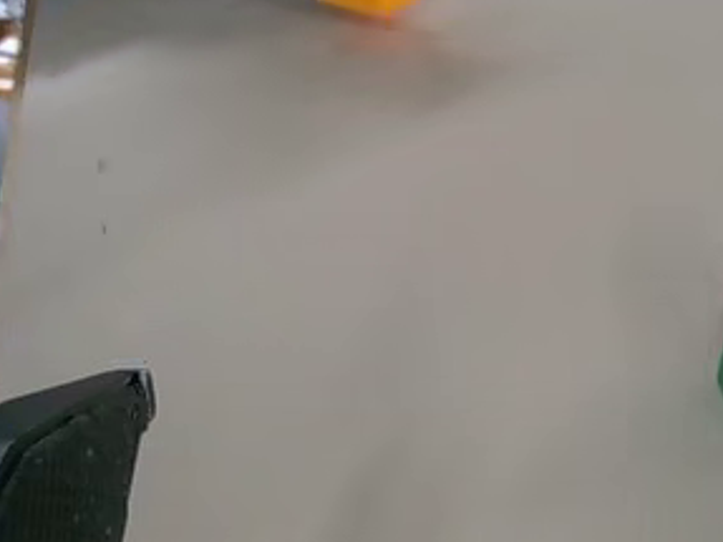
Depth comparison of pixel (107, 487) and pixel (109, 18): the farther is pixel (109, 18).
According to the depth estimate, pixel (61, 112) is 37 centimetres from the camera.
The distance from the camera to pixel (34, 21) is 44 centimetres.
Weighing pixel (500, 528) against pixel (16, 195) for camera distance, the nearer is pixel (500, 528).
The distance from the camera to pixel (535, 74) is 38 centimetres.
